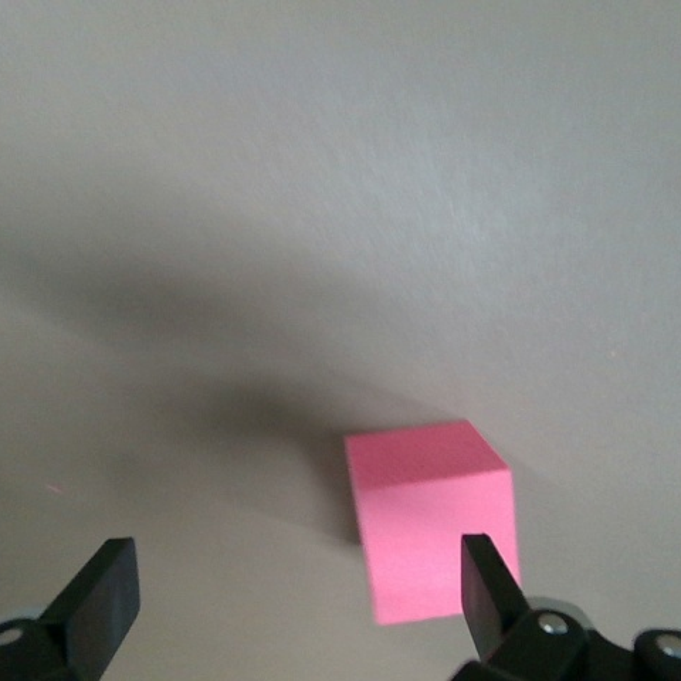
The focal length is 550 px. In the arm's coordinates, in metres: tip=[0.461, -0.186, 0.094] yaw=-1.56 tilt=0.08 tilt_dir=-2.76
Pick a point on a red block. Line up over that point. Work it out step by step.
Red block: pixel (434, 514)
Spot straight below the gripper: (305, 430)
Gap right in the picture: about 0.049 m
Gap up in the picture: about -0.015 m
Picture right, in the arm's axes = (cos(yaw), sin(yaw)) = (cos(-1.56), sin(-1.56)) = (0.011, -1.000)
Picture up, in the arm's axes = (-sin(yaw), cos(yaw)) = (1.000, 0.011)
Move = gap right * picture right + gap up * picture up = 0.049 * (0.011, -1.000) + (-0.015) * (1.000, 0.011) = (-0.014, -0.049) m
Goal = tip + move = (0.461, -0.186) + (-0.014, -0.049) = (0.447, -0.235) m
Length of the move = sqrt((-0.014)^2 + (-0.049)^2) = 0.051 m
Lined up to begin with (within 0.02 m)? 0.051 >= 0.02, so no
